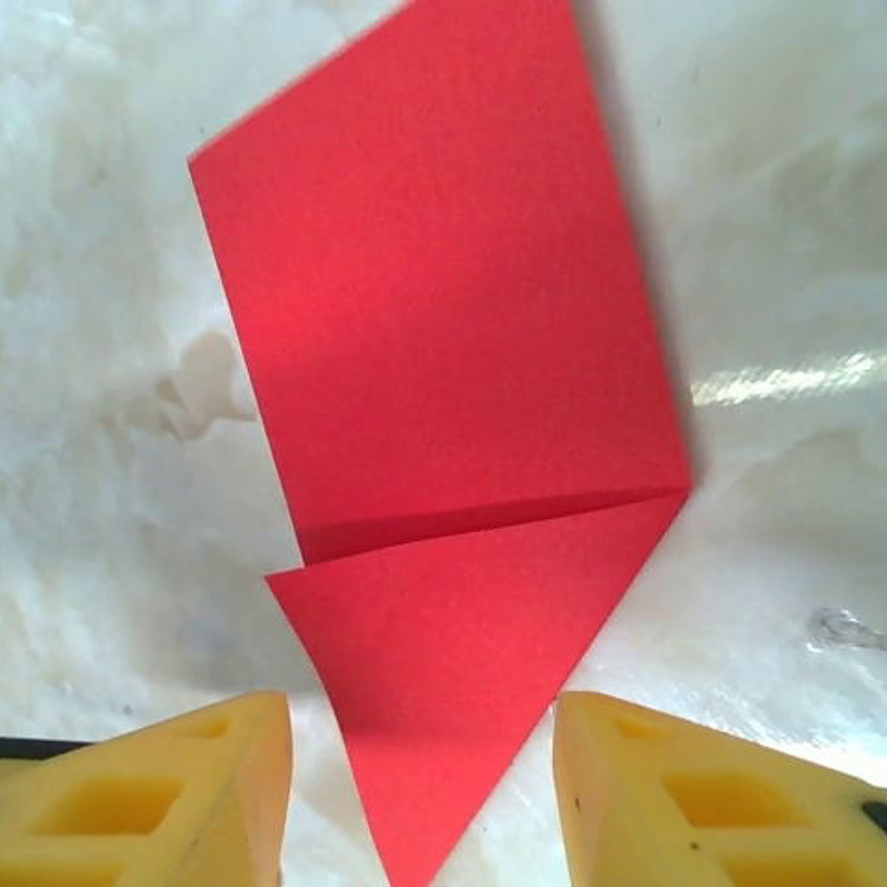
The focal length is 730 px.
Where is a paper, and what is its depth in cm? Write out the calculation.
Position in the image: (416, 222)
Edges: (363, 39), (528, 729)
Size in pixels = √((528 - 363)² + (729 - 39)²) = 709 px
Physical size ≈ 14.4 cm
Distance from the camera = focal length × physical size / size in pixels = 730 × 14.4 / 709 = 14.8 cm
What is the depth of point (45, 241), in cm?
24.3
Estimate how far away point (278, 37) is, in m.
0.165
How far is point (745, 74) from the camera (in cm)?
10.7
